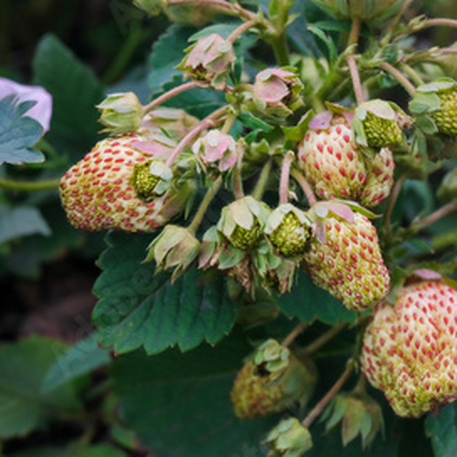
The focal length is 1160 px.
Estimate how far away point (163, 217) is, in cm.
26.4
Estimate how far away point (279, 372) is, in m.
0.276
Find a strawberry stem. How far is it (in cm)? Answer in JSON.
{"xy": [328, 395], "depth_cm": 28.2}
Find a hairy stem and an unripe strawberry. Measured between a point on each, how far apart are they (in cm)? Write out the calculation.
Hairy stem: pixel (456, 26), depth: about 27.4 cm
Unripe strawberry: pixel (420, 348), depth: about 25.9 cm
Offset across the image: about 7.6 cm
Depth offset = 27.4 - 25.9 = 1.5 cm
Total distance = sqrt(offset across the image^2 + depth offset^2) = sqrt(7.6^2 + 1.5^2) = 7.7 cm
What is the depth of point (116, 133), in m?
0.270
